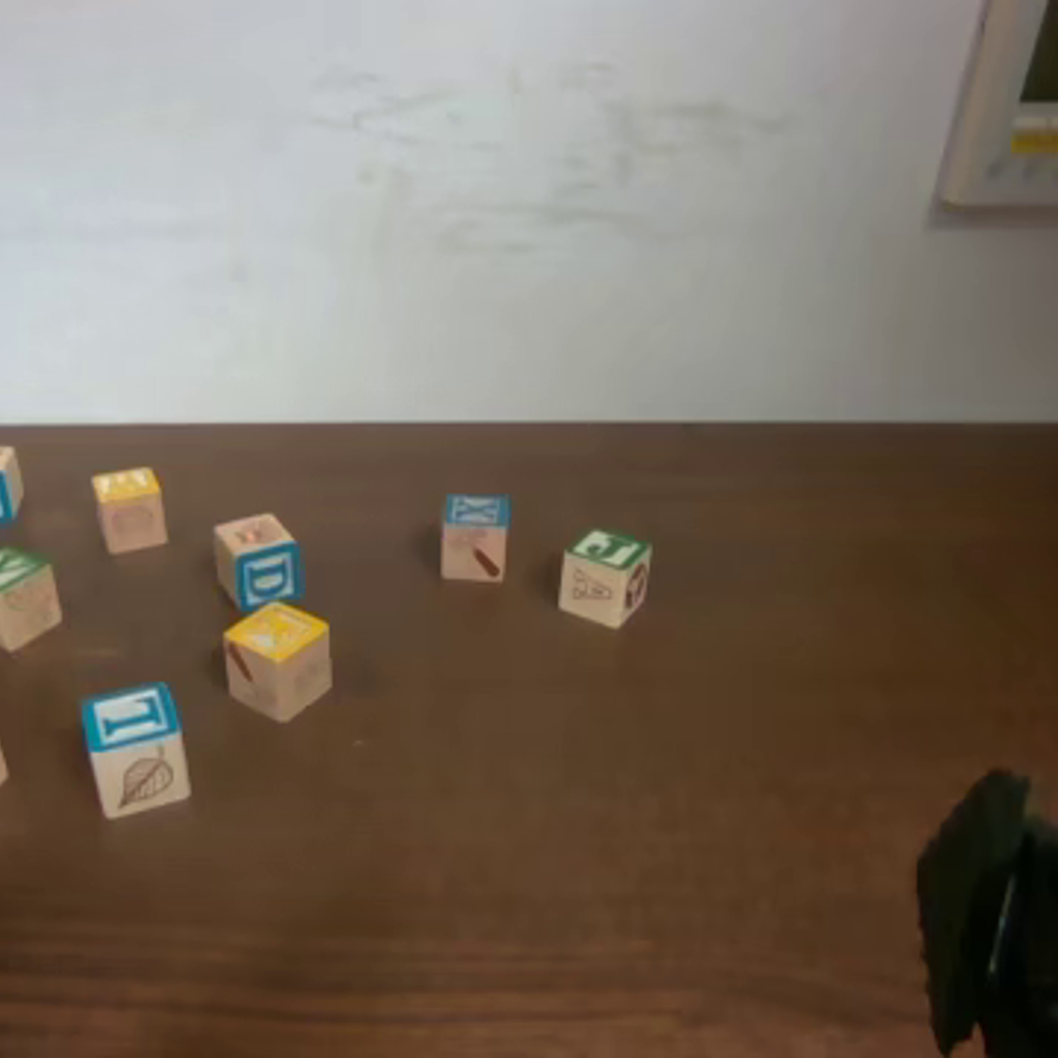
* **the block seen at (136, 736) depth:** 322 millimeters
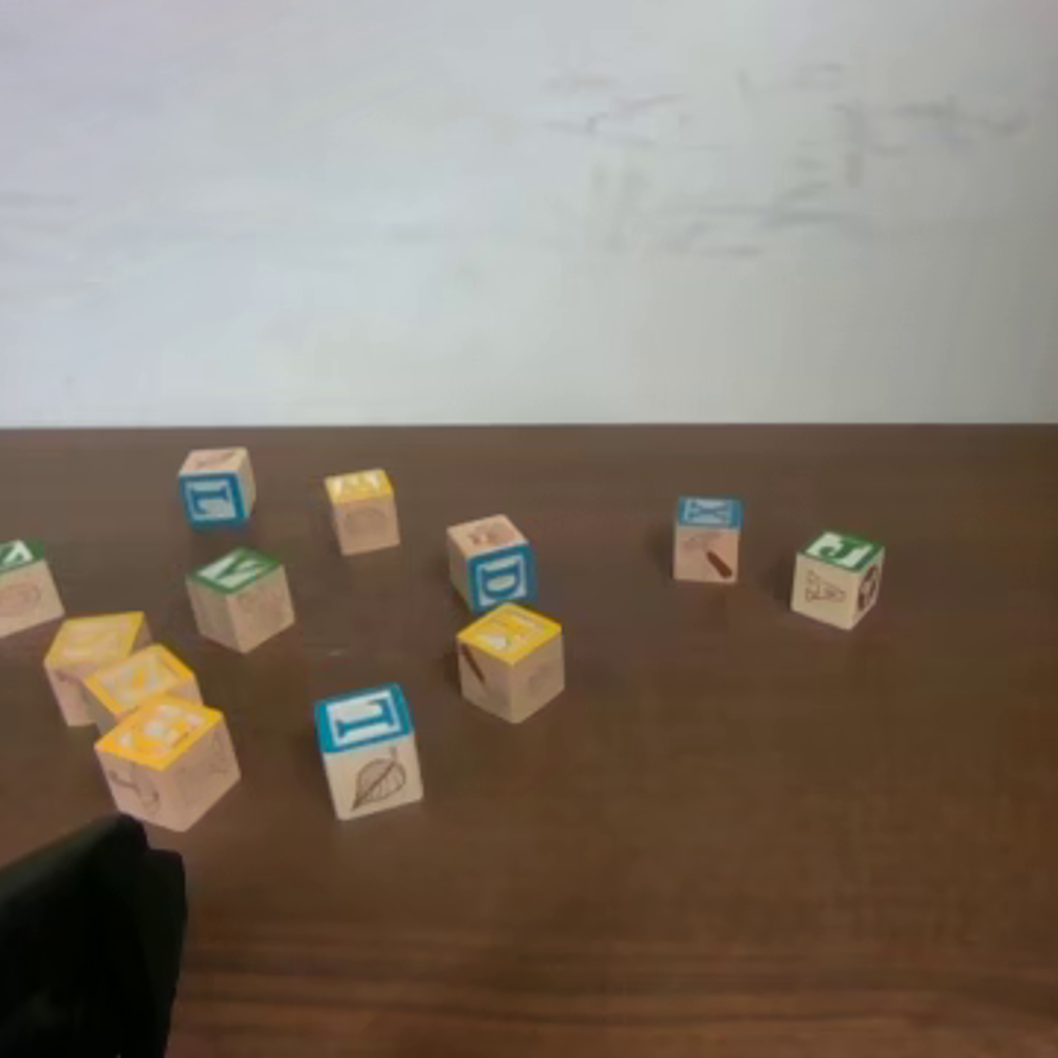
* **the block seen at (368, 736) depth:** 322 millimeters
